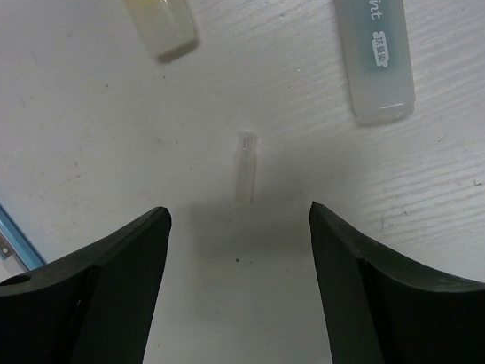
### To reach the pale yellow marker located at x=151, y=1, does the pale blue-green marker located at x=374, y=32 need to go left or right, judging by the image?
left

### do the fingertips overshoot the pale blue-green marker located at x=374, y=32 when the gripper goes 0.03 m forward?
nope

